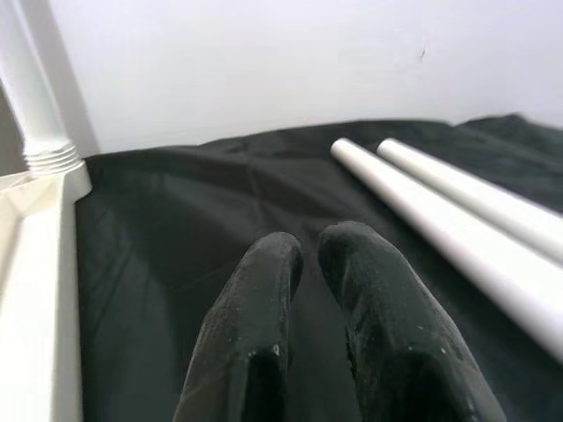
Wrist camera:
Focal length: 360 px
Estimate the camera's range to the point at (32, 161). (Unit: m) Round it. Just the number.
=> 0.37
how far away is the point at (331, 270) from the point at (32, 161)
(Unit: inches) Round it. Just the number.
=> 16
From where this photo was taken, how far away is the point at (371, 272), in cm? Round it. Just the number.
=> 7
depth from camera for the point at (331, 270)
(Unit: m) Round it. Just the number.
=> 0.09
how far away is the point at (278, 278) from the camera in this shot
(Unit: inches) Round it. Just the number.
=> 3
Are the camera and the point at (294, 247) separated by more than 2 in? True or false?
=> True
